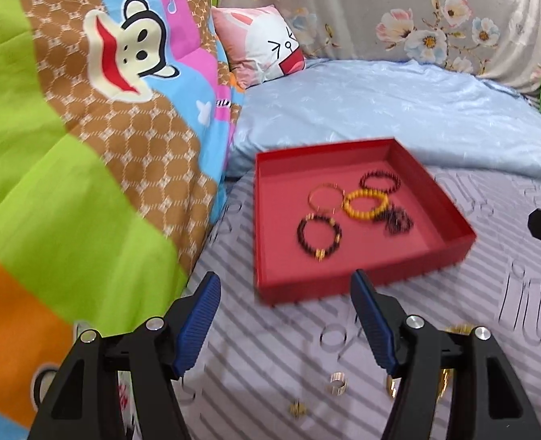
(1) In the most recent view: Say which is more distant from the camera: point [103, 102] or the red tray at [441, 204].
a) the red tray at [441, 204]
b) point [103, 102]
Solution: a
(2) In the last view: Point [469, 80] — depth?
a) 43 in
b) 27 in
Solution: b
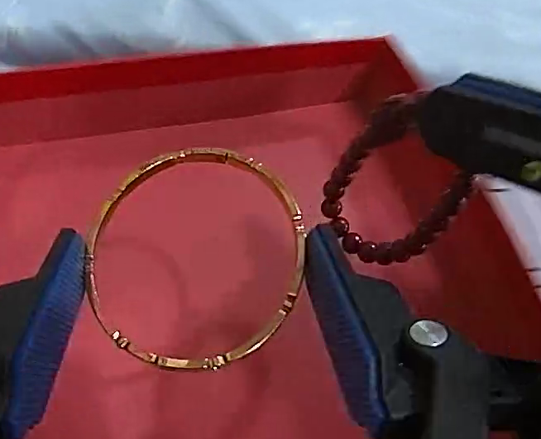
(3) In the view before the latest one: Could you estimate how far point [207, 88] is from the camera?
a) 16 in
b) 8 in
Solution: a
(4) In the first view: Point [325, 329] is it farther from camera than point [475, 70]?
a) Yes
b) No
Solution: b
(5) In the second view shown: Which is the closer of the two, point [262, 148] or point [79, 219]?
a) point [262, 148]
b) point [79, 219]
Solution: b
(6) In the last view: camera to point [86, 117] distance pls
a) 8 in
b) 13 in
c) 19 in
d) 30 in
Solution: a
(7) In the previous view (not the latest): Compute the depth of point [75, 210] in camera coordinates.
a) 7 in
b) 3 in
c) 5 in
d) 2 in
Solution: a
